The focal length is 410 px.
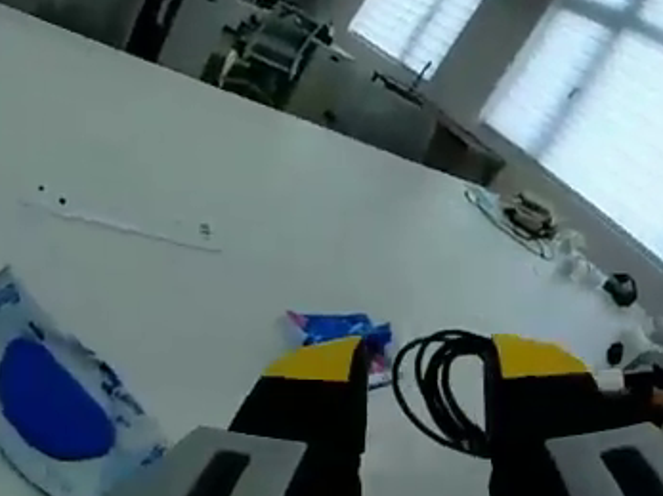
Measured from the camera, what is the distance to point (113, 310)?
351 mm

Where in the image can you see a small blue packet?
[339, 329]

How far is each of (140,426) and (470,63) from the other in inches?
124.85

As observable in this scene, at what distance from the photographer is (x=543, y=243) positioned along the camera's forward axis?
137.0 centimetres

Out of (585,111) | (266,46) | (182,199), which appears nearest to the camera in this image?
(182,199)

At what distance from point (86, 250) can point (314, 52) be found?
123.24 inches

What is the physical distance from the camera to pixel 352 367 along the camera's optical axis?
4.13 inches

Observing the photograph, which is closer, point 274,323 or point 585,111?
point 274,323

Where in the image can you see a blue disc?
(42, 388)

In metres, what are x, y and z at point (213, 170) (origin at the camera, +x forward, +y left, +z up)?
(0.648, 0.201, 0.119)

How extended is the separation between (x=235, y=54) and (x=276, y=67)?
1.190ft

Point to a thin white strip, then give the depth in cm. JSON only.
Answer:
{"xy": [117, 220], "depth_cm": 44.1}

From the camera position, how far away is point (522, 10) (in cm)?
239.2

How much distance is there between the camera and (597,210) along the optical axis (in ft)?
6.389

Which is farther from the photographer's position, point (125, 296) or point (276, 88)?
point (276, 88)

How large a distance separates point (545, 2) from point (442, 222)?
241.4 centimetres

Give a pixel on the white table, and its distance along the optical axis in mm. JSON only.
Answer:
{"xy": [184, 147], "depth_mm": 650}

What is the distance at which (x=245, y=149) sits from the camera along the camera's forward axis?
2.526 ft

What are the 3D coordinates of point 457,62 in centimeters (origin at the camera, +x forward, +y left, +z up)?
(285.9, -97.8, 147.8)

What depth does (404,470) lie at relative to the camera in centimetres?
36.3

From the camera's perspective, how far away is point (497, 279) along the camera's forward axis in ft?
2.891
